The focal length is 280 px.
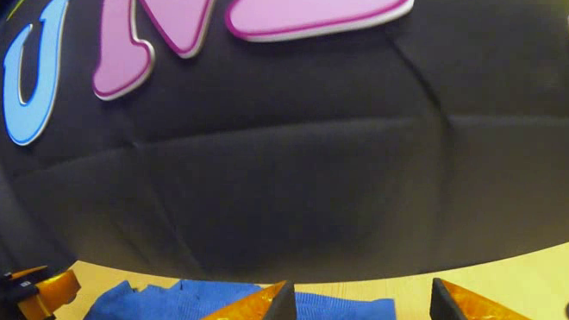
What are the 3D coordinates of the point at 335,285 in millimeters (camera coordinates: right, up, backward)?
(59, -183, -319)

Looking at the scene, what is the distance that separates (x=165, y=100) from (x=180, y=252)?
23.4 centimetres

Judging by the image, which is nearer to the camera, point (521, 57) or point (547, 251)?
point (521, 57)

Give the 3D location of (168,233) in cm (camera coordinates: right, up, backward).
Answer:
(-16.4, -10.5, -34.2)

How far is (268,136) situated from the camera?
0.815 feet

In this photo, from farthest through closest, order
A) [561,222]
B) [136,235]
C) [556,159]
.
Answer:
[136,235]
[561,222]
[556,159]

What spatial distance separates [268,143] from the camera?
0.252 meters

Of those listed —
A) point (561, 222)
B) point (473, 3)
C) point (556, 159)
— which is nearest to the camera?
point (473, 3)

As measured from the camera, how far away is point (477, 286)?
0.771 feet

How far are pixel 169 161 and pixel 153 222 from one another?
0.117 meters

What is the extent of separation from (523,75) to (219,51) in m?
0.268

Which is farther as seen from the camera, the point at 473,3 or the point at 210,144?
the point at 210,144

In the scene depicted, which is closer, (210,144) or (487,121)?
(487,121)

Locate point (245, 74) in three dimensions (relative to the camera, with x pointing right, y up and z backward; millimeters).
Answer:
(-37, 82, -227)

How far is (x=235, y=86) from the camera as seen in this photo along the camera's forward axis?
23.4 centimetres

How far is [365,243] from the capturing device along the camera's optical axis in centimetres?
28.2

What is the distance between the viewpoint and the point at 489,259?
25.8cm

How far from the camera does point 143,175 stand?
305 mm

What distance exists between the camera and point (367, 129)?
0.737ft

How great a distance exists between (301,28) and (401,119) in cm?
12.0

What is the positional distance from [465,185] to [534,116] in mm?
106

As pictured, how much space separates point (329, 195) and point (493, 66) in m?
0.204

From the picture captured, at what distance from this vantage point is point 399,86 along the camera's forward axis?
20.1cm
